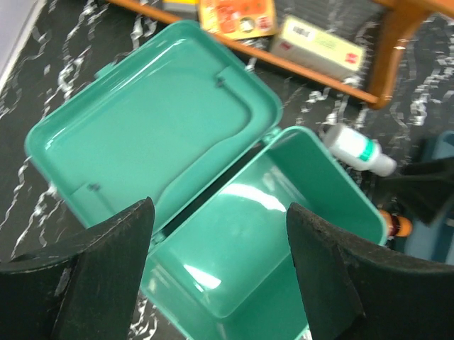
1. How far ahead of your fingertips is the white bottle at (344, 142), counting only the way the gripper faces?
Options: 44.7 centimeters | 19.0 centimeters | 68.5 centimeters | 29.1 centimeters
19.0 centimeters
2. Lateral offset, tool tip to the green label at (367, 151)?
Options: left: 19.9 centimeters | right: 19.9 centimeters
right: 19.9 centimeters
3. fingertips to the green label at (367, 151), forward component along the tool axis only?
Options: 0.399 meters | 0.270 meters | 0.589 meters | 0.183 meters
0.183 meters
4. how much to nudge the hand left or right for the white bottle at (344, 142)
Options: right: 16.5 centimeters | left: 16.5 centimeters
right: 16.5 centimeters
